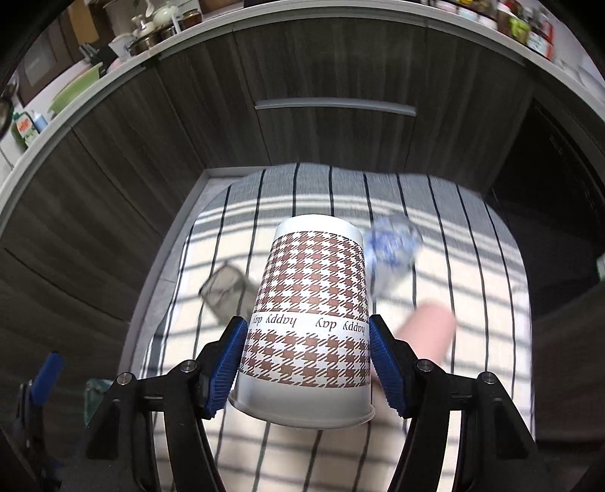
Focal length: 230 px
(1) So how far is the paper cup at (303, 373) from the plaid cloth at (469, 265)? No need to be exact.
Solution: About 33 centimeters apart.
(2) From the camera's point of view, which is nearer: the paper cup or the plaid cloth at (469, 265)?
Solution: Pretty sure it's the paper cup.
(3) Before I do anything, I need to know how wide the paper cup is. No need to be exact.
Solution: Close to 5 centimeters.
